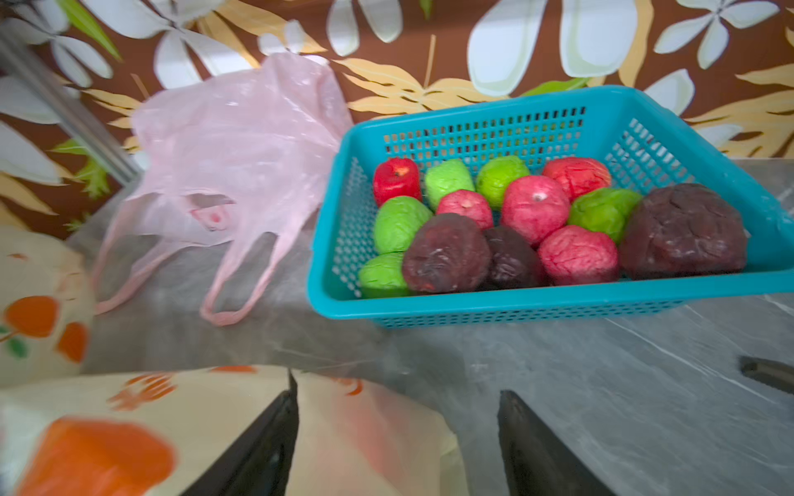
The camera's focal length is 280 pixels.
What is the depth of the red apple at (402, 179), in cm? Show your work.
Real size: about 5.8 cm
Edges: (373, 184), (419, 177)
Apparent size = sqrt((419 - 373)^2 + (184 - 177)^2) = 47 px
Depth = focal length * real size / apparent size = 280 * 5.8 / 47 = 34.6 cm
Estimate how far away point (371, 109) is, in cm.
44.1
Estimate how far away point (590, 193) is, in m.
0.290
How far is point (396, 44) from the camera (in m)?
0.370
